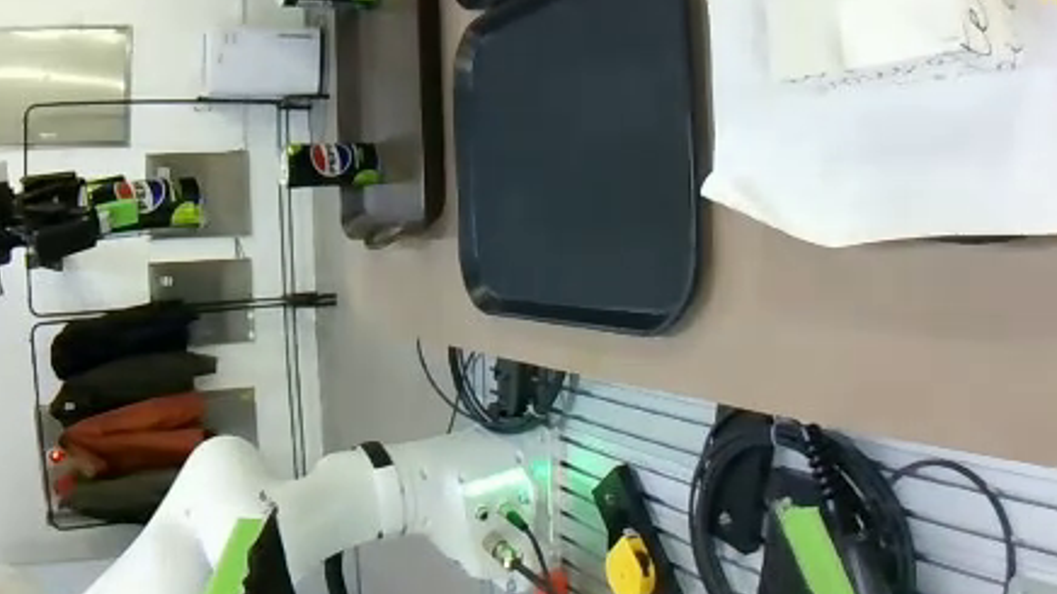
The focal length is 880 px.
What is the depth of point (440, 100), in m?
0.87
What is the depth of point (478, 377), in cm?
110.5
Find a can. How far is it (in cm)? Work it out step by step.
Position in the image: (323, 163)
Edges: (282, 166), (379, 166)
Size in the image = 379 - 282 = 97 px
True size ~ 11.7 cm
Distance = focal length * true size / size in the image = 880 * 11.7 / 97 = 106.1 cm
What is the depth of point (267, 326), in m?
4.90
